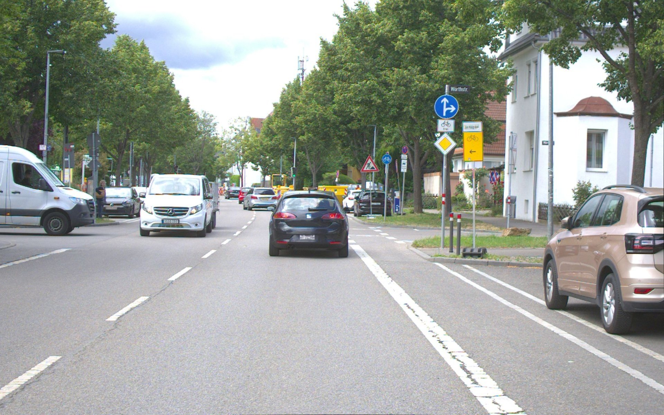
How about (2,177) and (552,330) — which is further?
(2,177)

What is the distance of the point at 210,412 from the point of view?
793 centimetres

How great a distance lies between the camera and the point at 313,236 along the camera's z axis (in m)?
24.7

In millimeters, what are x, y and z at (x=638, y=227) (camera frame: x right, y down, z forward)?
(3212, 246, 12319)

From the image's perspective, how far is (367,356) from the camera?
1059cm

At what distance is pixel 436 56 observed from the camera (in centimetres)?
4896

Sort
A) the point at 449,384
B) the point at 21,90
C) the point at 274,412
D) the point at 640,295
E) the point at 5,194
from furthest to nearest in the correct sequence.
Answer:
the point at 21,90, the point at 5,194, the point at 640,295, the point at 449,384, the point at 274,412

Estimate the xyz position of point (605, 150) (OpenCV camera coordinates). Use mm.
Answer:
(11365, -2155, 48788)

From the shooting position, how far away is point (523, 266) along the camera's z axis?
2319 centimetres

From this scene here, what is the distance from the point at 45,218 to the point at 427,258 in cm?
1335

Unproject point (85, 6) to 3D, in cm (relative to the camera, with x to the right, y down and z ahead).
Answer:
(-879, -705, 4266)

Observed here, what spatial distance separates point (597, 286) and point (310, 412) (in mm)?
6071

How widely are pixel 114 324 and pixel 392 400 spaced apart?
16.6ft

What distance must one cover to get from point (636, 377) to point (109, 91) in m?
35.1

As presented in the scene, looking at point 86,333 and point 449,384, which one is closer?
point 449,384

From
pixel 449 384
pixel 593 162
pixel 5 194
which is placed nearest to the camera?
pixel 449 384

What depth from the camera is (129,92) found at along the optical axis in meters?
43.0

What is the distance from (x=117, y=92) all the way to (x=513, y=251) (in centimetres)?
1996

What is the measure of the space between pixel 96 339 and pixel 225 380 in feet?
9.38

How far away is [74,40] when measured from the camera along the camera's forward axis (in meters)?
42.0

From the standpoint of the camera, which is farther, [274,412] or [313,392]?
[313,392]

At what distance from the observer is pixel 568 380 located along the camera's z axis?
371 inches

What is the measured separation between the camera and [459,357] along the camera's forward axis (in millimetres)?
10699
